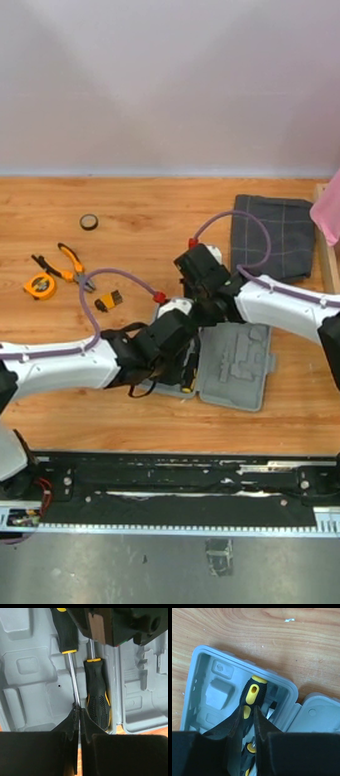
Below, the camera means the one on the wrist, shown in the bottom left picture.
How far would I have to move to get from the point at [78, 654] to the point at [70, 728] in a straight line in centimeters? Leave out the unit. 8
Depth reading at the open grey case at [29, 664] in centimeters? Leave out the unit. 14
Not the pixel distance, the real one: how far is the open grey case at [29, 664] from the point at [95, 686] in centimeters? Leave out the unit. 7
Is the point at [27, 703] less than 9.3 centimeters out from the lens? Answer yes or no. No.
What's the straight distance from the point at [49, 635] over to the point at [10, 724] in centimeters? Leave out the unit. 10
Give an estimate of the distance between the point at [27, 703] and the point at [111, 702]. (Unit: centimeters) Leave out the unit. 9
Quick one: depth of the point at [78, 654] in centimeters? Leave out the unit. 14
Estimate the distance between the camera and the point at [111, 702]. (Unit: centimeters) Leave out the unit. 15
